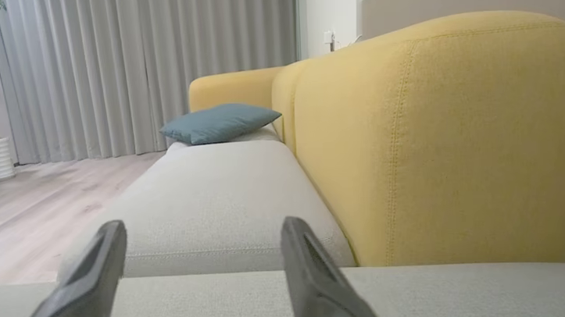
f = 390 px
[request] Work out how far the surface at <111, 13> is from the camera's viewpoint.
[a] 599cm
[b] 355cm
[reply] b
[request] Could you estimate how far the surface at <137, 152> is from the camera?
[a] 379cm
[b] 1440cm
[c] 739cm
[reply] a
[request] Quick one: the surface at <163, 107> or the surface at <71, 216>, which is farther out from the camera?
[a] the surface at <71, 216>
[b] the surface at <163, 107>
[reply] b
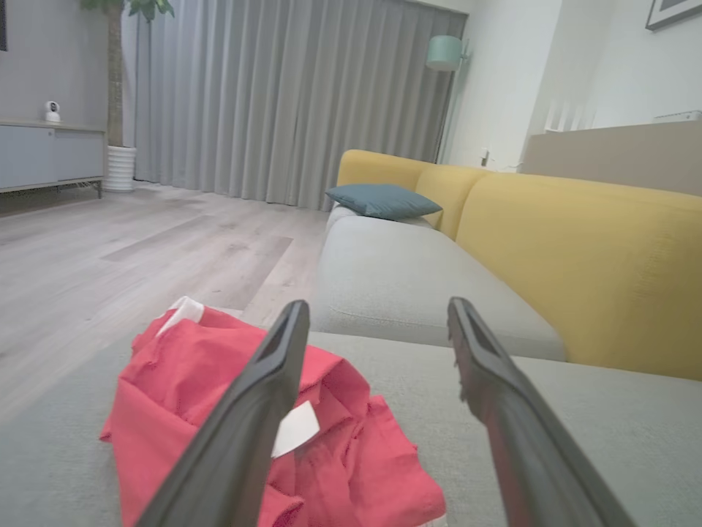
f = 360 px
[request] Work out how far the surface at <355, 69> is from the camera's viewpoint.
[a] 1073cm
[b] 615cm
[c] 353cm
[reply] c
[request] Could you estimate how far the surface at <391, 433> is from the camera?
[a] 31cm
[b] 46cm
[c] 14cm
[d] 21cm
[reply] a
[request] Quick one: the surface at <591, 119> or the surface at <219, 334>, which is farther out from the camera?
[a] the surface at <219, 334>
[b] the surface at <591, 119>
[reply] b
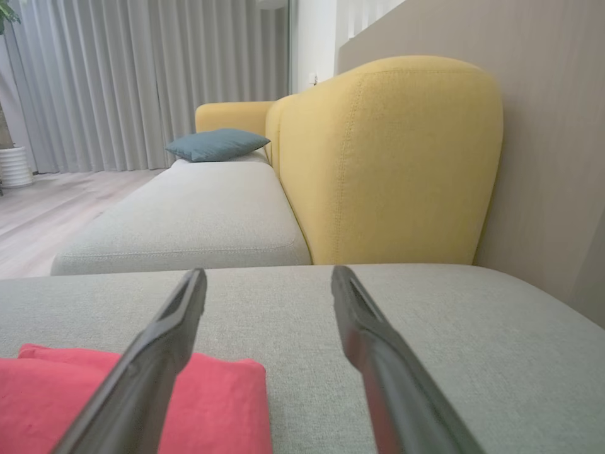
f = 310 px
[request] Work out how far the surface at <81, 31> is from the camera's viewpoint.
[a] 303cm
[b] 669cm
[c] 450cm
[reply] a
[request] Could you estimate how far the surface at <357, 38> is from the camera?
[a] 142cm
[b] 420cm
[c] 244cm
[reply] a
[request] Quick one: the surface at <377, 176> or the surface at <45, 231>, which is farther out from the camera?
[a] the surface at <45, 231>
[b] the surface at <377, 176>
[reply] a
